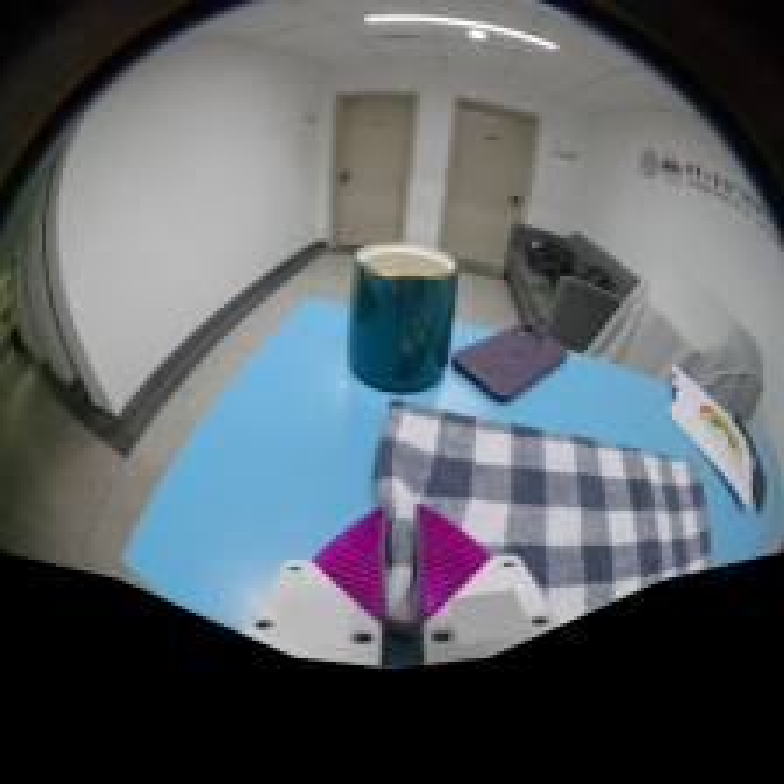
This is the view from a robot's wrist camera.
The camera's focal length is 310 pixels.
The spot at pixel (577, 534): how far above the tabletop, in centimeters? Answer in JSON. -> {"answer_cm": 1.5}
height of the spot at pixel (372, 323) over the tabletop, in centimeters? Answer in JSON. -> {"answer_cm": 6.8}
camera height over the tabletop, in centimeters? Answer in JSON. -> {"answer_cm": 20.0}
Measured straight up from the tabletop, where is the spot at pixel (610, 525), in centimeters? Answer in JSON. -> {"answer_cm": 1.7}
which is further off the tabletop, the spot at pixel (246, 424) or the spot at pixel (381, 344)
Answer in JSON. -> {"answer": "spot at pixel (381, 344)"}
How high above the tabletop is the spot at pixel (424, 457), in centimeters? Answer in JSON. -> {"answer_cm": 1.5}
